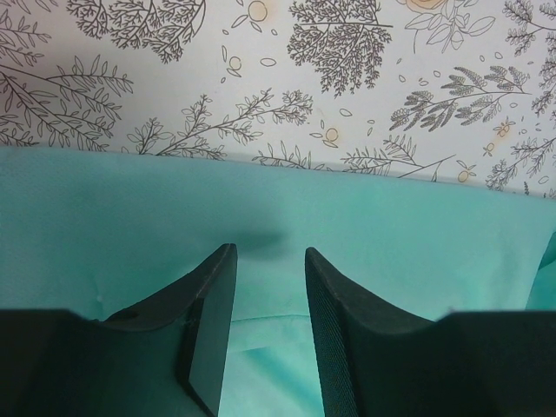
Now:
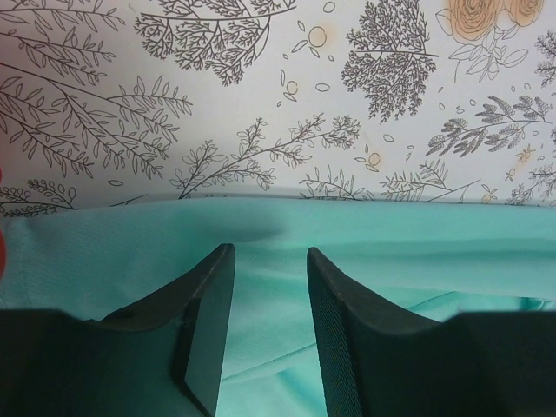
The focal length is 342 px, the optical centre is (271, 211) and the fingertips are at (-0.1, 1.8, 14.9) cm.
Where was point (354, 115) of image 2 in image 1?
[305, 90]
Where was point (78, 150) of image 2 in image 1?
[22, 130]
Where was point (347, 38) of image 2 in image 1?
[289, 11]
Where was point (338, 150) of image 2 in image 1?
[291, 126]
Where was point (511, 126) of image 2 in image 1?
[484, 98]
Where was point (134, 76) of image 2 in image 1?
[71, 56]
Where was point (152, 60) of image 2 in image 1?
[88, 40]
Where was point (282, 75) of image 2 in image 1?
[224, 50]
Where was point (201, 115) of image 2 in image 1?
[143, 94]
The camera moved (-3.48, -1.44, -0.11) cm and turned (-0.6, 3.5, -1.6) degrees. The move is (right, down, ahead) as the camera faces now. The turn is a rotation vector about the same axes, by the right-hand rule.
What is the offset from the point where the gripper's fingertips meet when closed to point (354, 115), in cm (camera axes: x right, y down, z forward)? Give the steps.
Match in image 1: (305, 90)
Lens distortion: small
Corrected for the turn = (305, 90) rotated by (0.6, -3.5, 1.6) degrees = (288, 87)
Parallax in x = 288 − 354 = -66 px
Pixels from centre = 288 − 271 = 17 px
Depth = (focal length × move right − pixels from centre × move ahead) ÷ parallax = (342 × (-3.48) − 17 × (-0.11)) ÷ (-66) = (-1190.16 − (-1.87)) ÷ (-66) = -1188.29 ÷ (-66) = 18.0 cm
Right of the camera = (x − centre x) × depth ÷ focal length = (354 − 271) × 18.0 ÷ 342 = 4.4 cm
Down from the camera = (y − centre y) × depth ÷ focal length = (115 − 211) × 18.0 ÷ 342 = -5.1 cm
From the fingertips = (right, down, depth) − fingertips = (4.4, -5.1, 18.0) − (-0.1, 1.8, 14.9) = (4.5, -6.9, 3.1) cm
Between the fingers? no
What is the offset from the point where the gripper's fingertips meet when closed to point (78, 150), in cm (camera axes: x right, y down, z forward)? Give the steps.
Match in image 1: (22, 130)
Lens distortion: small
Corrected for the turn = (22, 130) rotated by (0.6, -3.5, 1.6) degrees = (-10, 115)
Parallax in x = -10 − 78 = -88 px
Pixels from centre = -10 − 271 = -281 px
Depth = (focal length × move right − pixels from centre × move ahead) ÷ parallax = (342 × (-3.48) − (-281) × (-0.11)) ÷ (-88) = (-1190.16 − 30.91) ÷ (-88) = -1221.07 ÷ (-88) = 13.9 cm
Right of the camera = (x − centre x) × depth ÷ focal length = (78 − 271) × 13.9 ÷ 342 = -7.8 cm
Down from the camera = (y − centre y) × depth ÷ focal length = (150 − 211) × 13.9 ÷ 342 = -2.5 cm
From the fingertips = (right, down, depth) − fingertips = (-7.8, -2.5, 13.9) − (-0.1, 1.8, 14.9) = (-7.7, -4.3, -1.0) cm
Between the fingers? no
